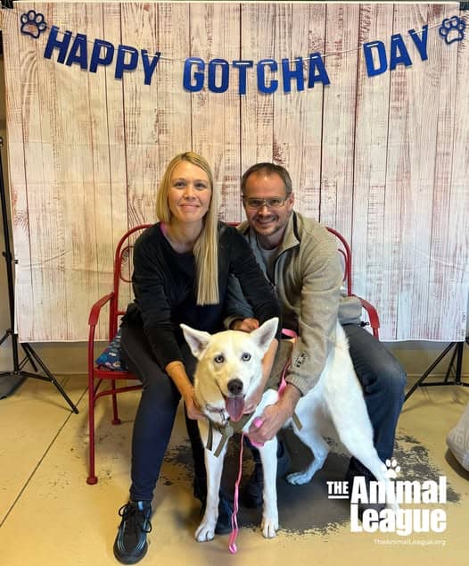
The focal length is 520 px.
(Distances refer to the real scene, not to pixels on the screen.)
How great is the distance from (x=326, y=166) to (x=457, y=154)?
2.21 feet

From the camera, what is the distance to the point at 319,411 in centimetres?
192

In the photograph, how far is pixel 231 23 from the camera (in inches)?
101

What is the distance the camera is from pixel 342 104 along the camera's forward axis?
264cm

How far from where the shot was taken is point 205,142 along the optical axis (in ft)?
8.81

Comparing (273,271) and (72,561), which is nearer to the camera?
(72,561)

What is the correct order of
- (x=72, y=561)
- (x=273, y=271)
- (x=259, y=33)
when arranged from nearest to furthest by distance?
(x=72, y=561), (x=273, y=271), (x=259, y=33)

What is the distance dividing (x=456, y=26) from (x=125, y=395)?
8.51 feet

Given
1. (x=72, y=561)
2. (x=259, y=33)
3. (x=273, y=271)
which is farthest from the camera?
(x=259, y=33)

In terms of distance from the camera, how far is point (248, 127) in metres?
2.67

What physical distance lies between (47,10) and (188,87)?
30.1 inches

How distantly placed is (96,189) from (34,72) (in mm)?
634

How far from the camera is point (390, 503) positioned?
74.3 inches

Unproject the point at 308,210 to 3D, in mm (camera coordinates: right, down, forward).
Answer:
(390, -381, 2746)

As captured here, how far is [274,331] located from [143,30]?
1749 millimetres

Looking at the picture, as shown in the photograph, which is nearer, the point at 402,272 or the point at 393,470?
the point at 393,470

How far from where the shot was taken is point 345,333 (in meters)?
2.11

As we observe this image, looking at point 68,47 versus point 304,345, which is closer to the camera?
point 304,345

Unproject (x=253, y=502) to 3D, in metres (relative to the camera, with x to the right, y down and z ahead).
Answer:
(0.07, 0.83, 2.00)

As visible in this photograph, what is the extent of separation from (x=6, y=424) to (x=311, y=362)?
5.56ft

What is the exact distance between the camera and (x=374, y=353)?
6.56 ft

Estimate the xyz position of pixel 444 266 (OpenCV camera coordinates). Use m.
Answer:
(1.12, -0.09, 2.80)

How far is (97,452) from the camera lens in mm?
2400
